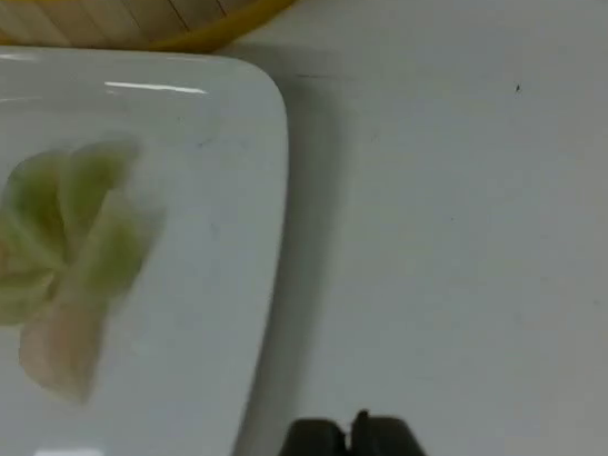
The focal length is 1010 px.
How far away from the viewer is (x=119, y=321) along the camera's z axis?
0.411 m

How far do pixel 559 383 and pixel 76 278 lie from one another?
195mm

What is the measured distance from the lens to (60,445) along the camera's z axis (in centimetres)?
39.8

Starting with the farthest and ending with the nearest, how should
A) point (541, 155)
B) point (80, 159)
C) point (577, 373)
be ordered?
point (80, 159)
point (541, 155)
point (577, 373)

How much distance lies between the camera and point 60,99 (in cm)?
45.8

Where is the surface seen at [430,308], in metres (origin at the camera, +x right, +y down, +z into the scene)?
(0.048, 0.031, 0.383)

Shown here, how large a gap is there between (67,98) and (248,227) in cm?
11.5

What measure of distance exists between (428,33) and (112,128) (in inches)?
5.66

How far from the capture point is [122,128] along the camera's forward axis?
445mm

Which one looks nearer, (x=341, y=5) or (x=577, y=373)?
(x=577, y=373)

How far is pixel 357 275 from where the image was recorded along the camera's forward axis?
0.396 metres

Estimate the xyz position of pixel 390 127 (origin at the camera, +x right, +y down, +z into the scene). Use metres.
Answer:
(0.036, -0.042, 0.418)

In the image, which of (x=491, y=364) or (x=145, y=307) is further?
(x=145, y=307)

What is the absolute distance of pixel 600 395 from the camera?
355mm

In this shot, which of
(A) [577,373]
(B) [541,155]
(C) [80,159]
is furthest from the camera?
(C) [80,159]

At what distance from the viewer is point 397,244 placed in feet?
1.302

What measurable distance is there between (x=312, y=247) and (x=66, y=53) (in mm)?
146

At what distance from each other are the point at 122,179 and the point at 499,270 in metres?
0.166

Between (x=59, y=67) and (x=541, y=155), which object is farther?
(x=59, y=67)

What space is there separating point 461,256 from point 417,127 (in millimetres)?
60

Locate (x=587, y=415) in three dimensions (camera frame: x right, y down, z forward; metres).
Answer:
(0.100, 0.066, 0.354)

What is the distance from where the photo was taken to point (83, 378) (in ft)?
1.328

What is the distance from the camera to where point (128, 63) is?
44.1 centimetres
